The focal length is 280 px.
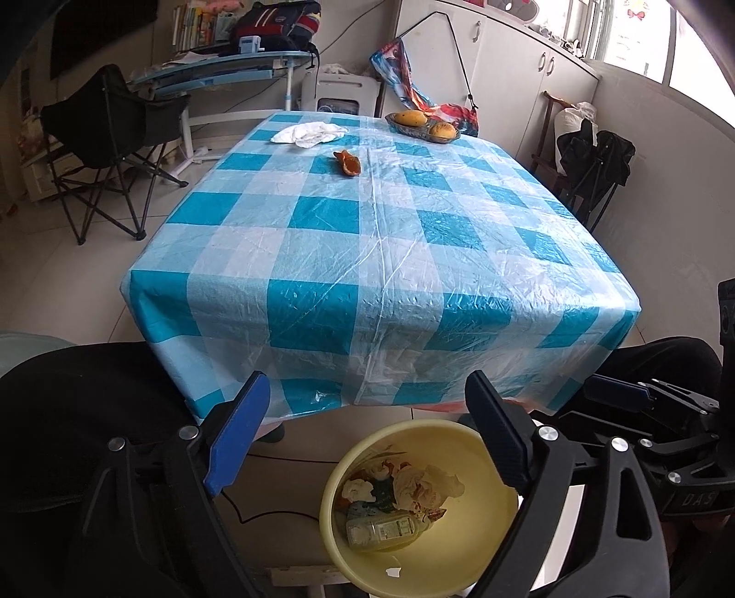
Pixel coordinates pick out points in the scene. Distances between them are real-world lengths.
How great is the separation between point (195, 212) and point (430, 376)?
0.249 meters

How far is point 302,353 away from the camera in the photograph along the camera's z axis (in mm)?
190

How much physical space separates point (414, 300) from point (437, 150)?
345 mm

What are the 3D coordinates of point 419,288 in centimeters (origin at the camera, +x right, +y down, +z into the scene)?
(3.3, -0.7, 17.6)

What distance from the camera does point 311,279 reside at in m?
0.168

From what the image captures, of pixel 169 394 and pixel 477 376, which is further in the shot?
pixel 169 394

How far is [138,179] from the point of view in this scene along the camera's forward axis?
3.491 feet

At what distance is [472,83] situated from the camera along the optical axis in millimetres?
1001

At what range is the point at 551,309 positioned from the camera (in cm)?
18.5

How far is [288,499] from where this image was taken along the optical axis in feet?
1.328

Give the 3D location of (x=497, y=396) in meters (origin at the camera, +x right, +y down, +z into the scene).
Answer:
(0.047, 0.035, 0.089)

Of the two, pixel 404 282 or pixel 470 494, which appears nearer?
pixel 404 282

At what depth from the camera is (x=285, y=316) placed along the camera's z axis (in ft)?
0.546

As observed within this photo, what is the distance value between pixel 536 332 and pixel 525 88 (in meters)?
1.513

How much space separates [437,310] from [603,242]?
1.423m

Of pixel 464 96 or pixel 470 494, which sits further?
pixel 464 96

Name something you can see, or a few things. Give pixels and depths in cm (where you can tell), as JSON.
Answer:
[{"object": "blue desk", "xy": [221, 69]}, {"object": "plastic bottle", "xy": [381, 529], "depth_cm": 29.3}, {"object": "orange peel", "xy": [348, 163], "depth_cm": 28.1}, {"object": "blue checked table", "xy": [377, 239], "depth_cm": 20.7}, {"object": "crumpled white tissue", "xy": [310, 132], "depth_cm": 35.0}, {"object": "yellow trash bin", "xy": [483, 543]}]

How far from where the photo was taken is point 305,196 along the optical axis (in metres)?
0.240
